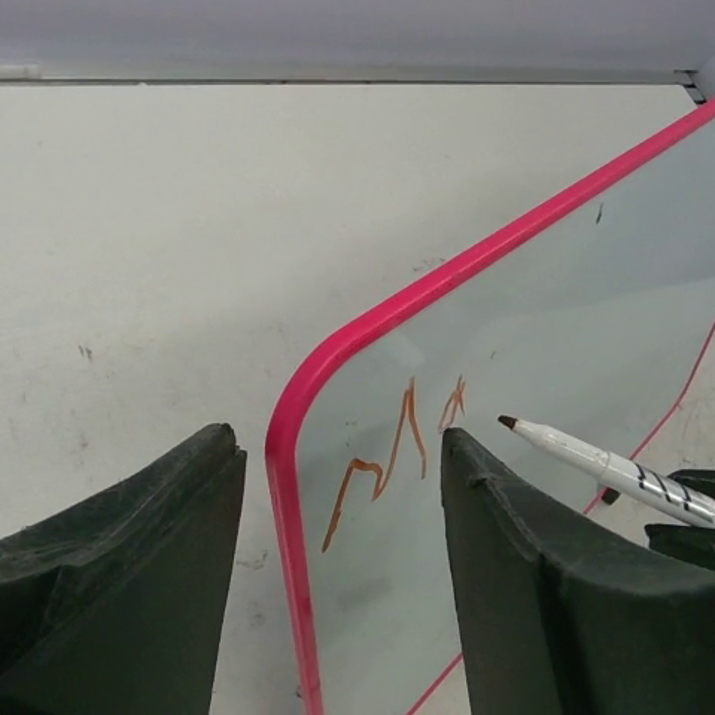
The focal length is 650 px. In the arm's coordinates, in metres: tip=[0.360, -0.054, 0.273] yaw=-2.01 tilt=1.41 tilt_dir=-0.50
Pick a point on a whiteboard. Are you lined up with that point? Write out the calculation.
Whiteboard: pixel (553, 331)
Where the gripper would land if lowered straight down: (324, 451)
Offset right in the image ≈ 0.093 m
Offset up in the image ≈ 0.070 m
Image right, in the arm's axes = (cos(yaw), sin(yaw)) = (cos(-2.01), sin(-2.01)) = (-0.425, -0.905)
Image up, in the arm's axes = (-sin(yaw), cos(yaw)) = (0.905, -0.425)
Move = offset right × image right + offset up × image up = 0.093 × (-0.425, -0.905) + 0.070 × (0.905, -0.425) = (0.024, -0.114) m
Goal = tip + move = (0.360, -0.054) + (0.024, -0.114) = (0.384, -0.168) m
Distance to move = √(0.024² + (-0.114)²) = 0.116 m
Lined up (within 0.02 m)? 0.116 ≥ 0.02, so no
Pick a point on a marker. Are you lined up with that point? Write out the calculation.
Marker: pixel (618, 472)
Where the gripper would land if lowered straight down: (324, 451)
Offset right in the image ≈ 0.091 m
Offset up in the image ≈ 0.007 m, after correcting for the viewing angle (in raw pixels, the point is below the landing spot)
Image right, in the arm's axes = (cos(yaw), sin(yaw)) = (cos(-2.01), sin(-2.01)) = (-0.425, -0.905)
Image up, in the arm's axes = (-sin(yaw), cos(yaw)) = (0.905, -0.425)
Move = offset right × image right + offset up × image up = 0.091 × (-0.425, -0.905) + 0.007 × (0.905, -0.425) = (-0.032, -0.085) m
Goal = tip + move = (0.360, -0.054) + (-0.032, -0.085) = (0.328, -0.139) m
Distance to move = √((-0.032)² + (-0.085)²) = 0.091 m
Lined up (within 0.02 m)? 0.091 ≥ 0.02, so no
